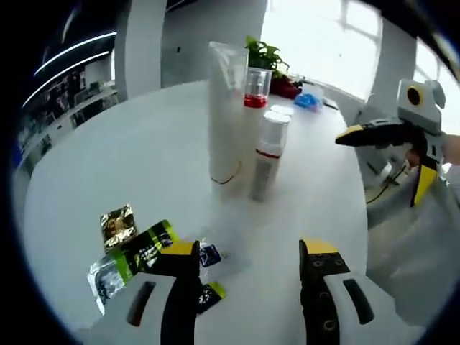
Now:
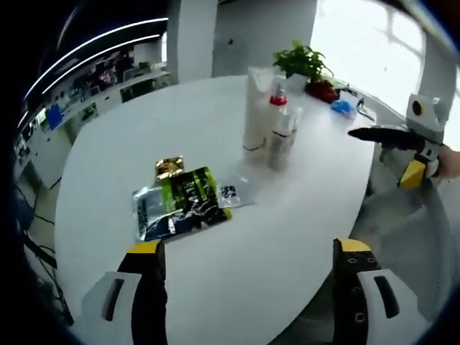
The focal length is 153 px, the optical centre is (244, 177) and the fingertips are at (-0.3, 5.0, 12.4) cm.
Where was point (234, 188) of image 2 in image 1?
[214, 247]
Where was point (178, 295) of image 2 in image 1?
out of view
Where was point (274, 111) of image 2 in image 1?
[254, 119]
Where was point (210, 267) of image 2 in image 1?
out of view
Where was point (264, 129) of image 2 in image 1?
[241, 149]
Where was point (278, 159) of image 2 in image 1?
[266, 189]
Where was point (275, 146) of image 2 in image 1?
[261, 173]
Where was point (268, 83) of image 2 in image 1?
[241, 76]
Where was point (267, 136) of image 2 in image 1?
[246, 158]
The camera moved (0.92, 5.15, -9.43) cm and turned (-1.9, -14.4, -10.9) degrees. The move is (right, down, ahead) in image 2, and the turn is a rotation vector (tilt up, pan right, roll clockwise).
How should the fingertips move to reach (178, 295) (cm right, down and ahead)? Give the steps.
In image 1: out of view, so can't triangulate
Depth: about 13.5 cm
Right of the camera: about -8.3 cm
Down from the camera: about 14.8 cm
From the fingertips = (right, down, depth) - fingertips = (-8.3, 14.8, 13.5) - (-0.3, 5.0, 12.4) = (-8.0, 9.8, 1.1) cm
Is that point where the fingertips would close? no
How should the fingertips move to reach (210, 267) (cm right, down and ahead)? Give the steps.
In image 1: out of view, so can't triangulate
Depth: about 16.8 cm
Right of the camera: about -4.4 cm
Down from the camera: about 11.7 cm
From the fingertips = (right, down, depth) - fingertips = (-4.4, 11.7, 16.8) - (-0.3, 5.0, 12.4) = (-4.1, 6.7, 4.4) cm
Is that point where the fingertips would close? no
